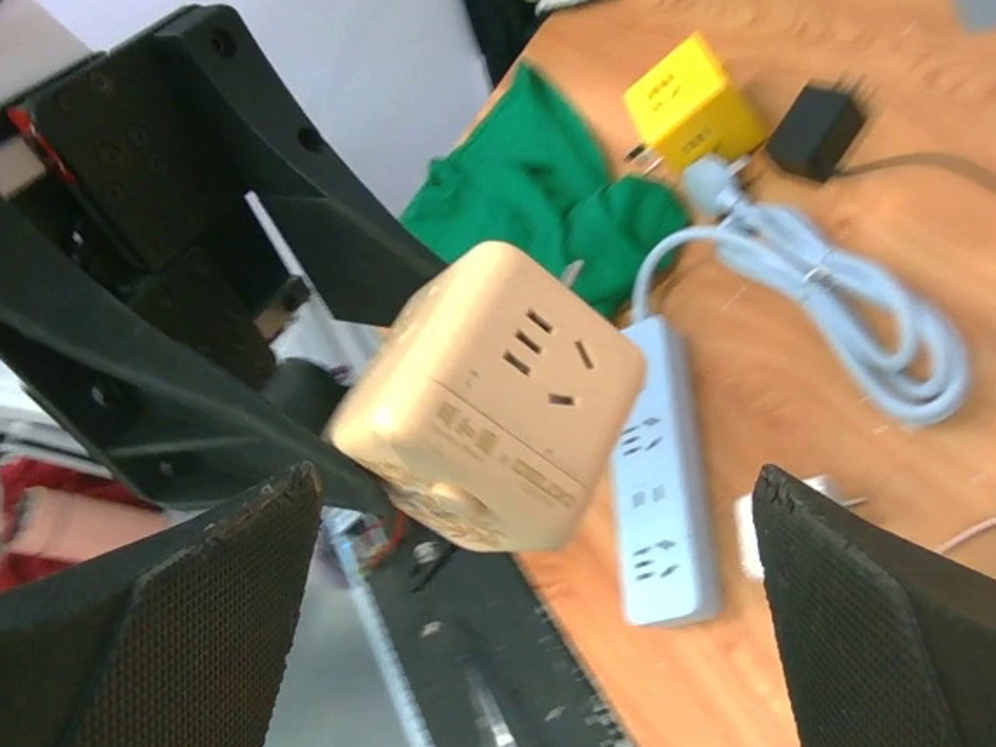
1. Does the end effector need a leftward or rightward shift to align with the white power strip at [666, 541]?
Right.
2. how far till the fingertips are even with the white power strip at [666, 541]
Approx. 105 mm.
